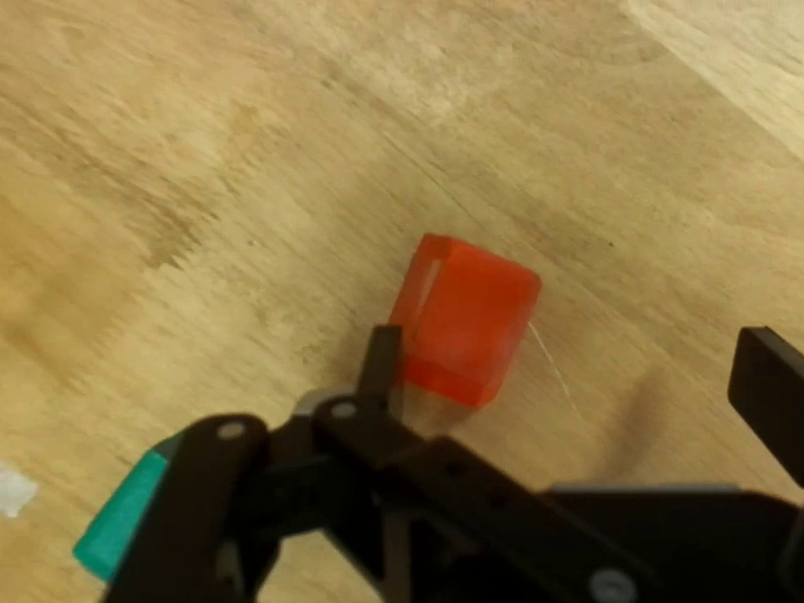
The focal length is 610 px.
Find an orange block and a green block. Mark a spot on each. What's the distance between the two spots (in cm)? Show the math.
Orange block: pixel (471, 318), depth ≈ 16.8 cm
Green block: pixel (121, 517), depth ≈ 15.6 cm
Offset in the image plane ≈ 10.2 cm
Depth offset = 16.8 − 15.6 = 1.2 cm
Distance = √(offset in the image plane² + depth offset²) = √(10.2² + 1.2²) = 10.3 cm
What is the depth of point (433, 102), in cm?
19.2
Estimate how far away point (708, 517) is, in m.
0.090
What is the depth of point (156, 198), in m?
0.187
